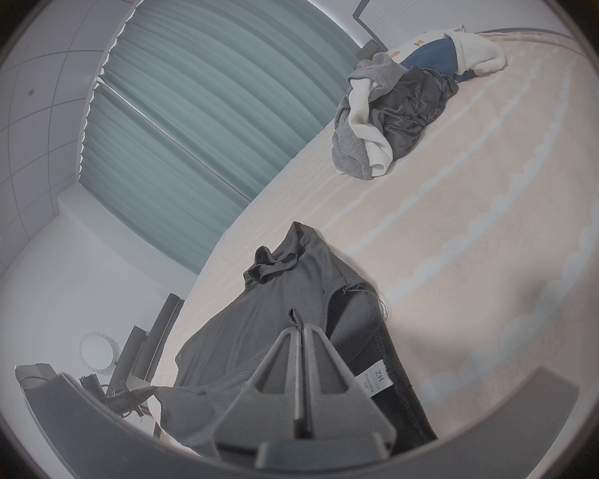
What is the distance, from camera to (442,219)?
0.128 m

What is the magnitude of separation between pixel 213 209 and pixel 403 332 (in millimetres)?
1971

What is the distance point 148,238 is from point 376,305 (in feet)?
9.391

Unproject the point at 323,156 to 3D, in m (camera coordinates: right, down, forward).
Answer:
(0.082, -0.283, 0.547)

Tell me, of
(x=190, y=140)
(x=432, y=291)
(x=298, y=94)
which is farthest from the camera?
(x=190, y=140)

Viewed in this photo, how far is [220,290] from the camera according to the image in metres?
0.517

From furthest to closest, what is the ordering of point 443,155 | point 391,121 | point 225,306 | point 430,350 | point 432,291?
point 225,306, point 391,121, point 443,155, point 432,291, point 430,350

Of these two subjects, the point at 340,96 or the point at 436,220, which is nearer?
the point at 436,220

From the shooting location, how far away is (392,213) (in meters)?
0.181

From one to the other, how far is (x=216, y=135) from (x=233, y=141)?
165mm

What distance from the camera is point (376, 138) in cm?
21.7

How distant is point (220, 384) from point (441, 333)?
0.300 meters

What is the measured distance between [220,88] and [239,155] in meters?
0.626

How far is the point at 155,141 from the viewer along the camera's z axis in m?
1.258

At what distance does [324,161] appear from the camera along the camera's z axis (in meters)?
0.502

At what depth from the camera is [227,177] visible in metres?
1.546

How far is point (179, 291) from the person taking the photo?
6.876ft

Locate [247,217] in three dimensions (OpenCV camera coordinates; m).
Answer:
(-0.308, -0.131, 0.981)

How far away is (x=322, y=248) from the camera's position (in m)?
0.212

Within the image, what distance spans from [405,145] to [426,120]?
0.273ft

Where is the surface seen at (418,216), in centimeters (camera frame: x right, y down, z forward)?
(11.9, -2.3, 15.1)

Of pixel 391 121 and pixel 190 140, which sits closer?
pixel 391 121

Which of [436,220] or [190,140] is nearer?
[436,220]
